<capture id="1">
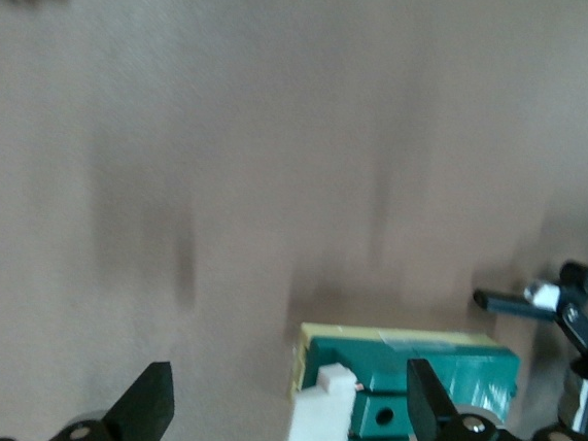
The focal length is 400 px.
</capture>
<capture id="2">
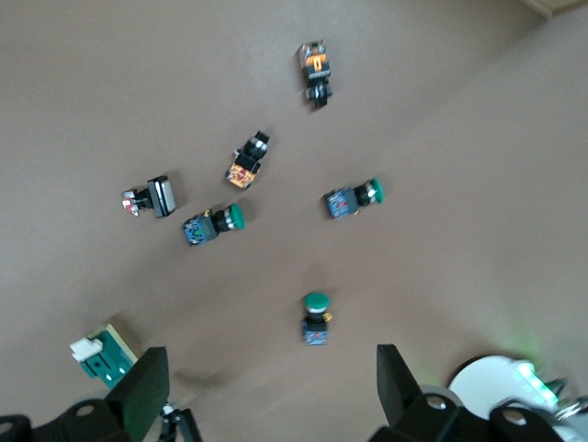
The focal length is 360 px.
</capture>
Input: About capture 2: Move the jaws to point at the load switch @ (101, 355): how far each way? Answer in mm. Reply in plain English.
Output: 258 mm left and 163 mm down.
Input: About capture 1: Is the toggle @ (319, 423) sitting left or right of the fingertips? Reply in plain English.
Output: right
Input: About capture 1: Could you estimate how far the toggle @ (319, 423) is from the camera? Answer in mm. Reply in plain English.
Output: 167 mm.
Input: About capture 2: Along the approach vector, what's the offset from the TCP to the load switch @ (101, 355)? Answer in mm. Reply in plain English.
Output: It's 314 mm.
